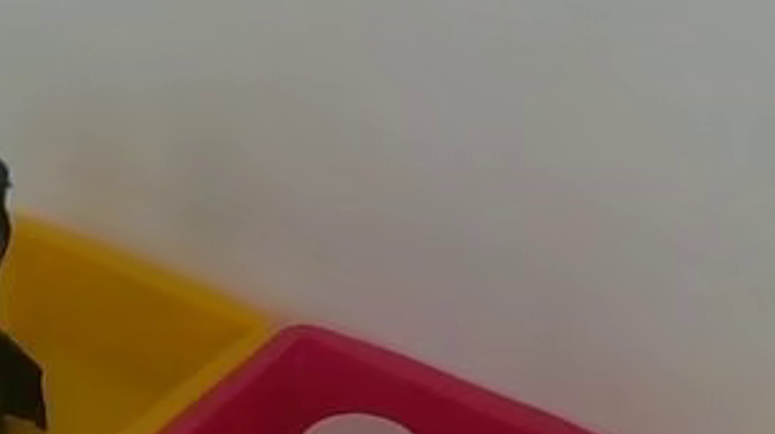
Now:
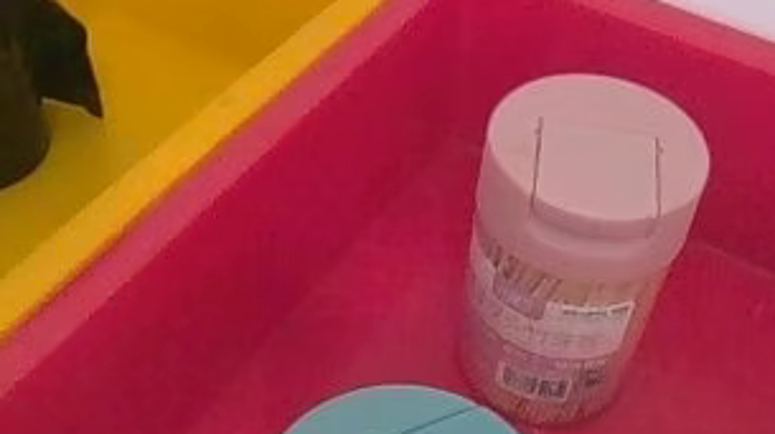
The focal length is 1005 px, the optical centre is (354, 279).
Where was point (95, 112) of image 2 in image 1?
[41, 427]
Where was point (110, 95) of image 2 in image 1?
[53, 414]
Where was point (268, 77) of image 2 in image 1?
[164, 410]
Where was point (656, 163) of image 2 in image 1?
out of view
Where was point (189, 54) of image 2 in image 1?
[112, 385]
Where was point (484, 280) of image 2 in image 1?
out of view
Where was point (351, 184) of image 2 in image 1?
out of view
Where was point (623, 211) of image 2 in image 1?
out of view
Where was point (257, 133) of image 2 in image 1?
out of view
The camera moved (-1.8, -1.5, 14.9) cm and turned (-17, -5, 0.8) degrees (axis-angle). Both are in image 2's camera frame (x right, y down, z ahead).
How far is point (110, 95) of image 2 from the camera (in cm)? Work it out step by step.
Match in image 1: (53, 414)
Lens distortion: small
Without the rotation = (53, 414) rotated by (17, 5, -0.8) degrees = (146, 117)
Disparity in x = 146 - 110 = 36 px
Pixels from centre = 146 - 354 = -208 px
Depth = (focal length · move right - pixels from centre · move ahead) / disparity = (1005 · (-1.8) - (-208) · 14.9) / 36 = (-1809 - (-3099.2)) / 36 = 1290.2 / 36 = 35.8 cm
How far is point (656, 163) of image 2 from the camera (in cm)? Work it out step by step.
Match in image 1: out of view, so can't triangulate
Estimated depth ≈ 21.8 cm
